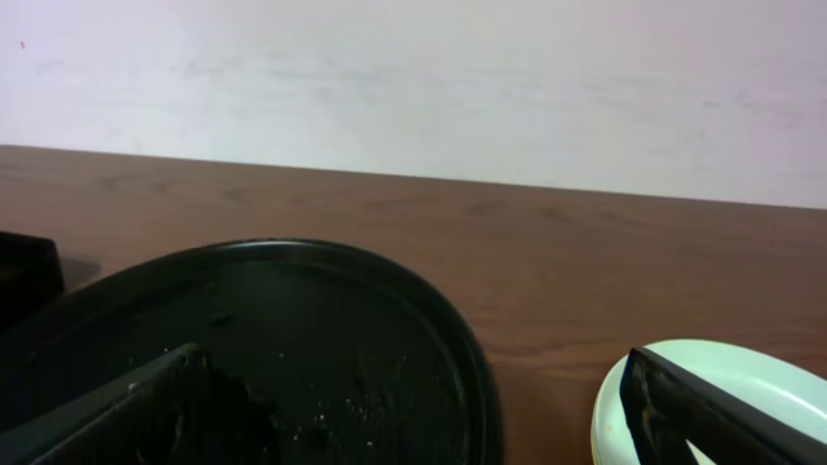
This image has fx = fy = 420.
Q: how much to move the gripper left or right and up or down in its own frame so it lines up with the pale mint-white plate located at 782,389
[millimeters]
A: It's 248 millimeters right and 140 millimeters down in the gripper's frame.
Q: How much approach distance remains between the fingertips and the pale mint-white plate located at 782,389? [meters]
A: Around 0.138 meters forward.
